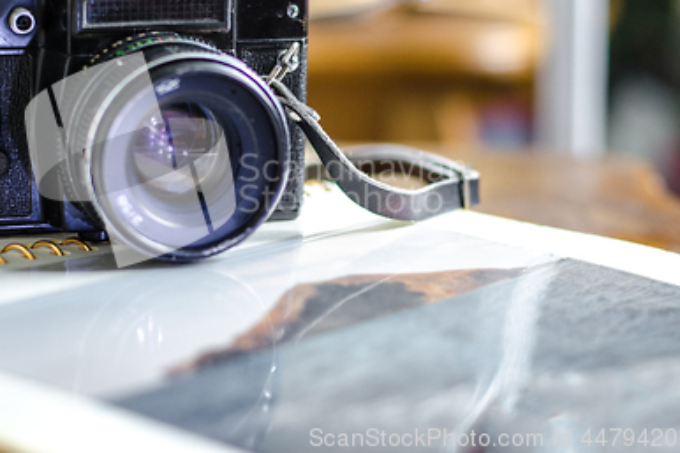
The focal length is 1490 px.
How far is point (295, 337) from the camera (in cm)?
40.4
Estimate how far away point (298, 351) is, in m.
0.396
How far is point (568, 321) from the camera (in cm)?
41.5
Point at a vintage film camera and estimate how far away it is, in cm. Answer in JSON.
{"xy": [113, 129], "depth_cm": 43.7}
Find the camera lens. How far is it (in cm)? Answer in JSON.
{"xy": [175, 148], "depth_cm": 46.6}
